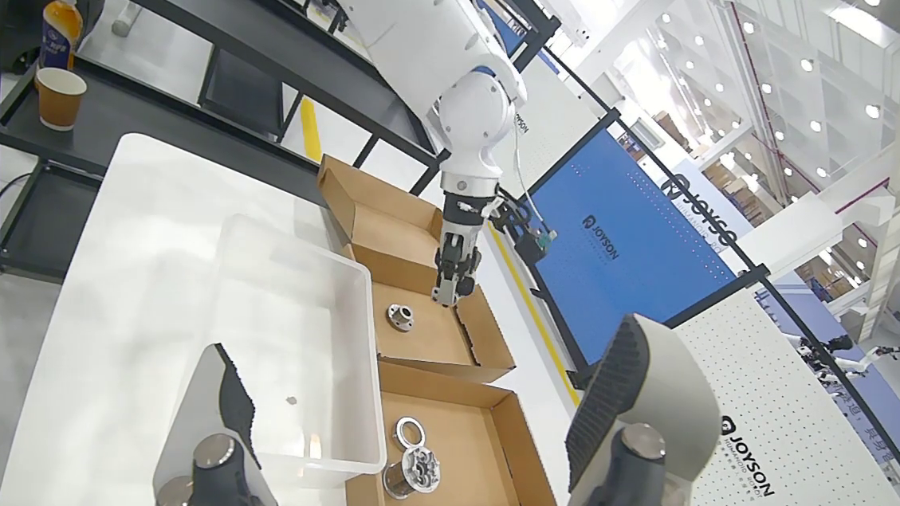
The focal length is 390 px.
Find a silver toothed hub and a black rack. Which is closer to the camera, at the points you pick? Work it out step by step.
Silver toothed hub: at (415, 472), depth ≈ 45.5 cm
Black rack: at (253, 25), depth ≈ 79.4 cm
Depths: 45.5 < 79.4
Closer to the camera: silver toothed hub
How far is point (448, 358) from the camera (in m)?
0.71
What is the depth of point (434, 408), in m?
0.62
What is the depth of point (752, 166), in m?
5.11
